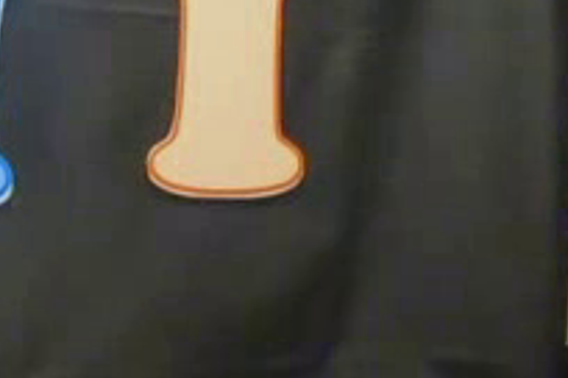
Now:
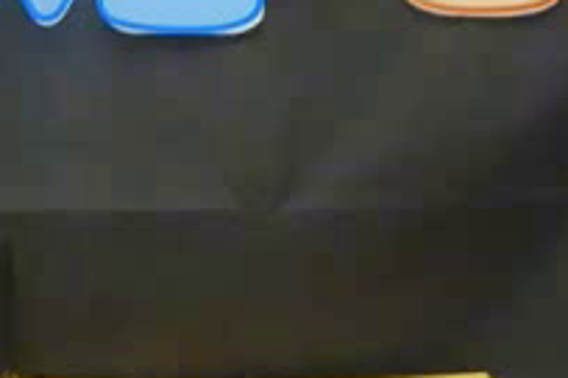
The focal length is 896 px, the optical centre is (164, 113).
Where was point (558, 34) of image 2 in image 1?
[297, 214]
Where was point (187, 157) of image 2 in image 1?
out of view
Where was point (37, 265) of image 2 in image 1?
out of view
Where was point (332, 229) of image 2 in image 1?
out of view
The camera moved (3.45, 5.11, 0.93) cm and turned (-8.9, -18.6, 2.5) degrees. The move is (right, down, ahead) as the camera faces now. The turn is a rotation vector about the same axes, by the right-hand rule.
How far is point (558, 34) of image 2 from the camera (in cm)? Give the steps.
Match in image 1: (297, 214)
Lens distortion: too large to triangulate
Estimated depth ≈ 78.4 cm
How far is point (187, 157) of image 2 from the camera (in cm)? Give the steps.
Match in image 1: out of view, so can't triangulate
Estimated depth ≈ 78.7 cm
